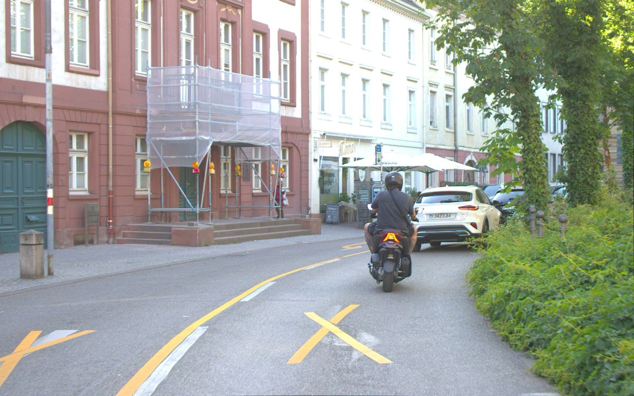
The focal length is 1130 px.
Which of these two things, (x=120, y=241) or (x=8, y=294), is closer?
(x=8, y=294)

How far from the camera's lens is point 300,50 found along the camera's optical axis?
4306 centimetres

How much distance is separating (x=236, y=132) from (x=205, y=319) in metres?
23.1

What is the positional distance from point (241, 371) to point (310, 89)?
1369 inches

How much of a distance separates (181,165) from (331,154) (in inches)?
502

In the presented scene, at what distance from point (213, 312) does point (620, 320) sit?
729 cm

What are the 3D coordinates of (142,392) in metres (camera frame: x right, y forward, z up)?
(-1.27, 8.29, -1.45)

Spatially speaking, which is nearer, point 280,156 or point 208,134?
point 208,134

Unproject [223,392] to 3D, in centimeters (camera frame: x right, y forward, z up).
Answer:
(-66, 823, -144)

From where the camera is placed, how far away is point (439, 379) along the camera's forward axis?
8635mm

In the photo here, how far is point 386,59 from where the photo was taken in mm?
51517

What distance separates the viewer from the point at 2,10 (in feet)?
87.2

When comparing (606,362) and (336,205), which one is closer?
(606,362)

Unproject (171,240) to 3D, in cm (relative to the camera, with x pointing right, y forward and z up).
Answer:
(-387, 3061, -126)

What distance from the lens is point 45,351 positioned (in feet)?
34.9

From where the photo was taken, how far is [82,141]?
30474mm

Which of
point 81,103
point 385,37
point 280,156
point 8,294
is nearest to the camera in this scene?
point 8,294

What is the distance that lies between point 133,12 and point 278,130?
22.0 ft

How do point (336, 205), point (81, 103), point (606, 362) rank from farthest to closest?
point (336, 205) > point (81, 103) > point (606, 362)

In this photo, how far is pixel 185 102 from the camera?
3402cm

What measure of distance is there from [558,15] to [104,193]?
1316 cm

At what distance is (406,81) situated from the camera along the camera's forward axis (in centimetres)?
5426

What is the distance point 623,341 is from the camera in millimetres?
7287
